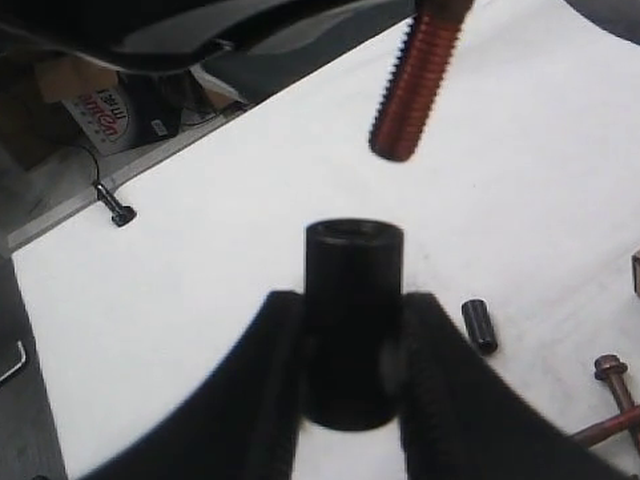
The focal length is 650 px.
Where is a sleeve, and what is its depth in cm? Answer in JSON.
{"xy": [355, 255], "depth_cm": 10.5}
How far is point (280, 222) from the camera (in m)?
0.587
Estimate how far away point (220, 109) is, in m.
2.091
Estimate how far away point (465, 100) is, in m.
0.629
